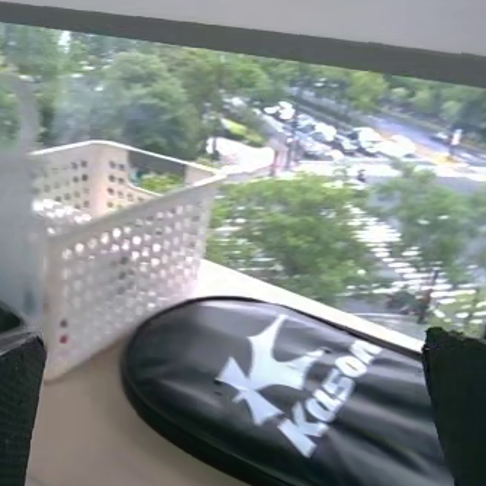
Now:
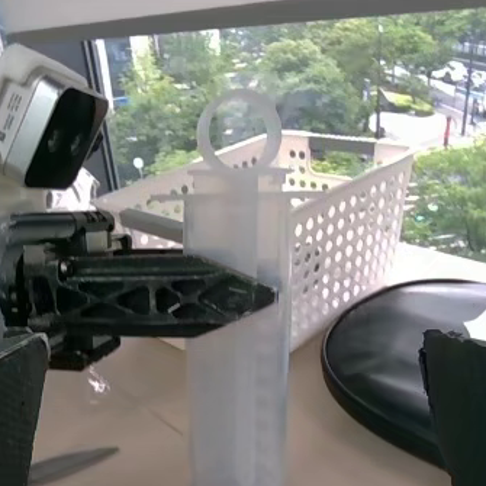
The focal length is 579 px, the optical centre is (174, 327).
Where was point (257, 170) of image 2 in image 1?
[28, 178]
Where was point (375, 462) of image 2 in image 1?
[155, 460]
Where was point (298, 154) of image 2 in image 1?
[118, 165]
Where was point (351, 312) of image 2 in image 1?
[154, 320]
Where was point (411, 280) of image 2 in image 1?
[212, 296]
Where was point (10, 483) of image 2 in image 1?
on the gripper
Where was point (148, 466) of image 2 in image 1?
out of view
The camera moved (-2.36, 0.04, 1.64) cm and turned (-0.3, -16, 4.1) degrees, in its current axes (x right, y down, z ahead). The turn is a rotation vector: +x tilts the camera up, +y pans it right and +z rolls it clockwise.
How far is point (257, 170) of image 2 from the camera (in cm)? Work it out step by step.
Same point in image 1: (28, 178)
Lens distortion: small
Without the rotation = (28, 178) rotated by (0.3, 16, -4.1) degrees = (182, 184)
Shift in x = 182 - 257 = -75 px
Pixels from centre = 182 - 174 = 8 px
Depth = (focal length × move right - pixels from centre × move ahead) / shift = (579 × (-2.36) - 8 × 1.64) / (-75) = (-1366.44 - 13.12) / (-75) = -1379.56 / (-75) = 18.4 cm
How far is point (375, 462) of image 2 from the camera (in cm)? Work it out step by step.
Same point in image 1: (155, 460)
Lens distortion: small
Without the rotation = (155, 460) rotated by (0.3, 16, -4.1) degrees = (329, 456)
Shift in x = 329 - 375 = -46 px
Pixels from centre = 329 - 174 = 155 px
Depth = (focal length × move right - pixels from centre × move ahead) / shift = (579 × (-2.36) - 155 × 1.64) / (-46) = (-1366.44 - 254.2) / (-46) = -1620.64 / (-46) = 35.2 cm
